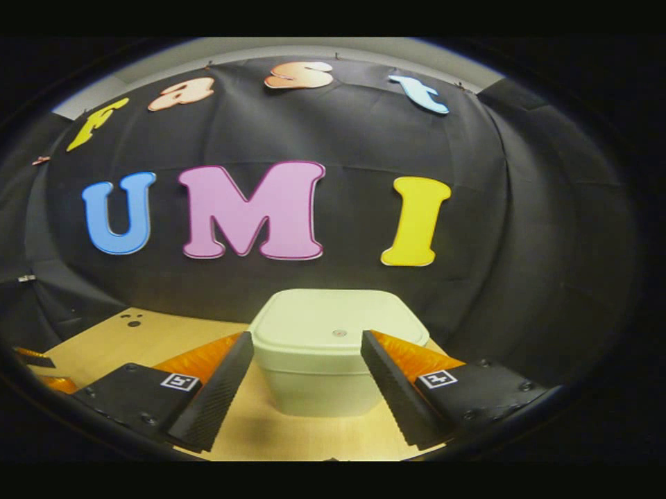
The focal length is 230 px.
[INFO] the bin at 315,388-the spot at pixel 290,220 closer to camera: the bin at 315,388
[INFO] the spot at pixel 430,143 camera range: 0.494 meters
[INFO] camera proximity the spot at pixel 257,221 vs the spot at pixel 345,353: the spot at pixel 345,353
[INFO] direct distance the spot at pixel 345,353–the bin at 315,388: 0.086 meters
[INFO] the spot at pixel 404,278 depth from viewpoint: 0.627 meters
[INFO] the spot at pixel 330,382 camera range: 0.214 meters
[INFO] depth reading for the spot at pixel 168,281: 0.546 meters
